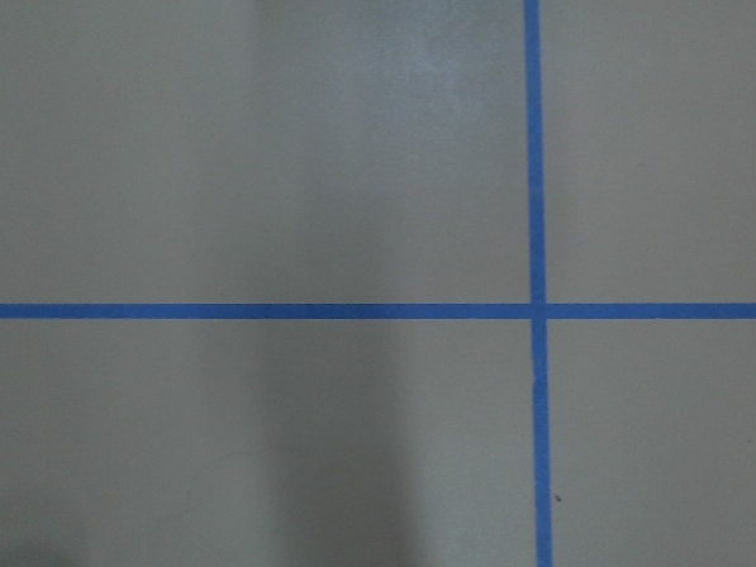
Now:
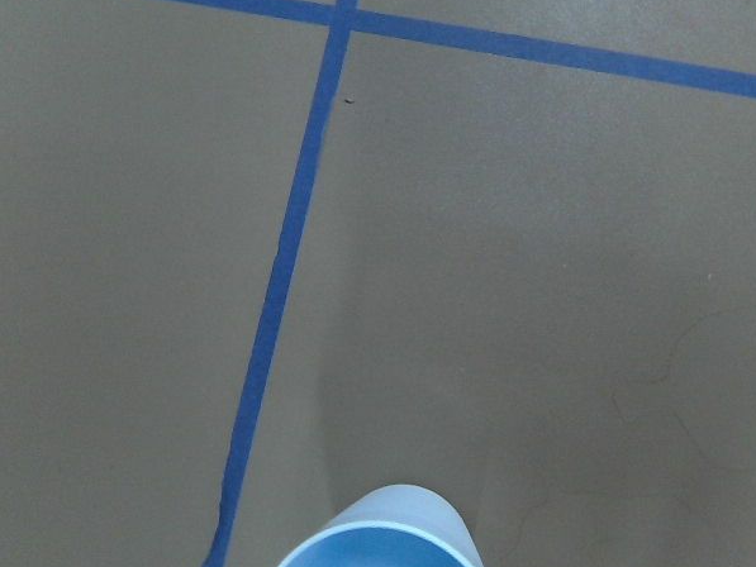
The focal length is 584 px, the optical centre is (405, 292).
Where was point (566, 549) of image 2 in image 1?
out of view
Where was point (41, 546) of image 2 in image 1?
out of view
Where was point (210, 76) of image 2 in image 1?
out of view
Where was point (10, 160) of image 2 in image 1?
out of view
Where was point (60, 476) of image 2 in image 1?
out of view
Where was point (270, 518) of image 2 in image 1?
out of view
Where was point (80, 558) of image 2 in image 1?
out of view
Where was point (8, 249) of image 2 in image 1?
out of view
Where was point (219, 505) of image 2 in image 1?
out of view
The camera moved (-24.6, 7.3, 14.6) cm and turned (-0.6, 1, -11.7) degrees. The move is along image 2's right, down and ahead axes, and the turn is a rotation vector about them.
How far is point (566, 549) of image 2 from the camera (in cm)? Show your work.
Same point in image 1: out of view, so can't triangulate
Depth by eye ≈ 24.7 cm
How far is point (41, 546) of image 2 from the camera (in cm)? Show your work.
Same point in image 1: out of view, so can't triangulate
Depth by eye ≈ 26.9 cm
